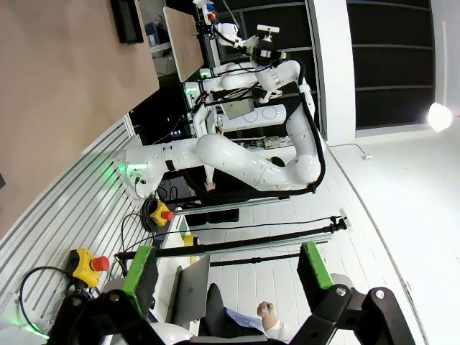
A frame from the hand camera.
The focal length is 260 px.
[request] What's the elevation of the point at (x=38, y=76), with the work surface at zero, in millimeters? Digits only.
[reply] 0
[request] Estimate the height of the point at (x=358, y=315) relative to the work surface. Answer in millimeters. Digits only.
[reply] 399
